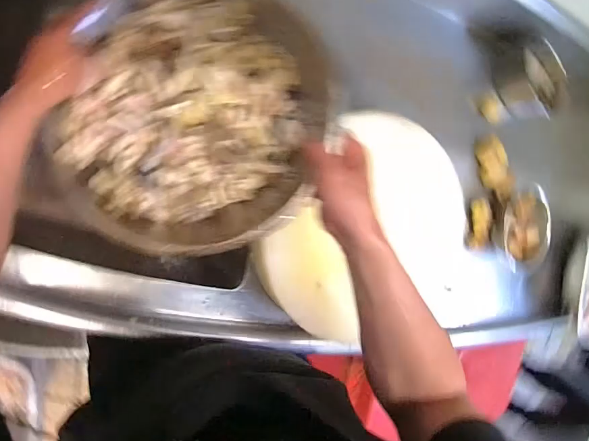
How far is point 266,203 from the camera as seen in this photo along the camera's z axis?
0.56 metres

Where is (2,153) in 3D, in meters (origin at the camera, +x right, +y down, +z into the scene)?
(-0.293, -0.056, 0.343)

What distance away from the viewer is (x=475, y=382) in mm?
1279

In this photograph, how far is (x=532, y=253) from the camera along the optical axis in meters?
0.83

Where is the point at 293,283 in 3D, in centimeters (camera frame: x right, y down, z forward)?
(0.0, 9.1, 60.2)

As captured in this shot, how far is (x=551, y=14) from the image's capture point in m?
0.67

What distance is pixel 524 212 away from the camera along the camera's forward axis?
803 mm

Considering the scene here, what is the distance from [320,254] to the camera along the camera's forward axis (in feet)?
2.01

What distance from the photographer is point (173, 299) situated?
63.1 cm

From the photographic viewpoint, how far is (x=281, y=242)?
58.1 cm

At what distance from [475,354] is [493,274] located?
0.57 metres

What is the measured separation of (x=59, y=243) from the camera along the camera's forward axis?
25.37 inches

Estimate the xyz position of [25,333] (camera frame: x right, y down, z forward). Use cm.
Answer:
(-56.6, 28.0, 75.4)

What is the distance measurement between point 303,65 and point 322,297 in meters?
0.34
